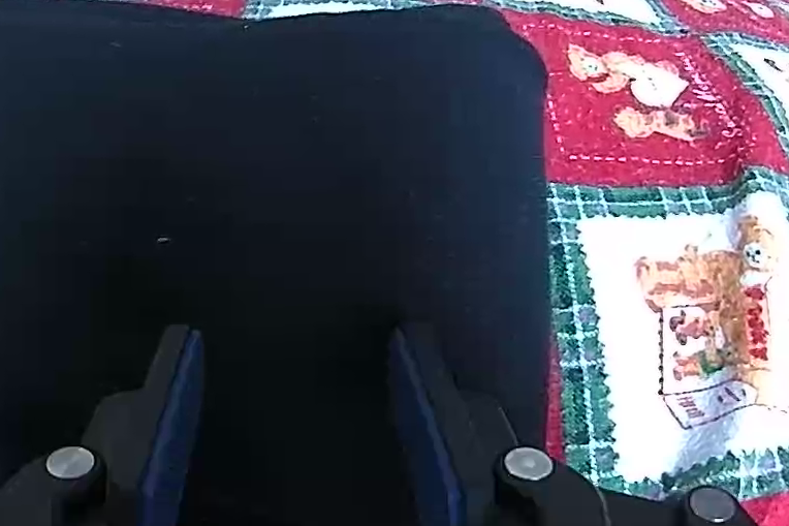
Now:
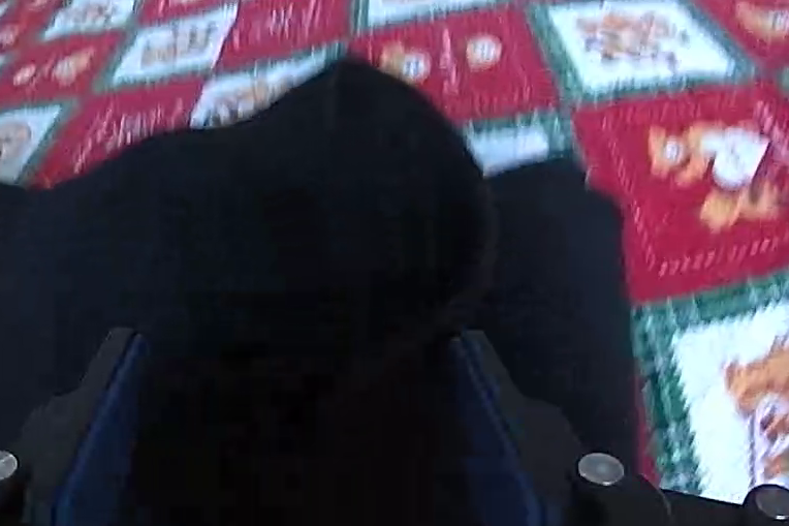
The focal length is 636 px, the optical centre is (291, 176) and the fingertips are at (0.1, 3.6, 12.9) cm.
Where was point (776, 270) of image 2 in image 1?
[689, 186]
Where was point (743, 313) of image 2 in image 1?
[653, 216]
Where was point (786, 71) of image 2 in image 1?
[711, 36]
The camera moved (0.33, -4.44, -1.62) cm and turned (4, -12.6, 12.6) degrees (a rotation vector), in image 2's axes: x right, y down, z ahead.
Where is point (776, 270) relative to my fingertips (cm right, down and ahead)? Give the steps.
In image 1: (689, 186)
Lens distortion: too large to triangulate
Depth ≈ 14.9 cm
Right of the camera ≈ 14.6 cm
Down from the camera ≈ 2.8 cm
Offset = (right, down, depth) - fingertips = (14.6, 2.8, 14.9) - (0.1, 3.6, 12.9) = (14.5, -0.8, 2.0) cm
Is that point where the fingertips would close? no
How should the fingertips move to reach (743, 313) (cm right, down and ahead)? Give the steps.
In image 1: (653, 216)
Lens distortion: too large to triangulate
Depth ≈ 14.6 cm
Right of the camera ≈ 13.0 cm
Down from the camera ≈ 4.0 cm
Offset = (right, down, depth) - fingertips = (13.0, 4.0, 14.6) - (0.1, 3.6, 12.9) = (12.9, 0.4, 1.7) cm
Is that point where the fingertips would close? no
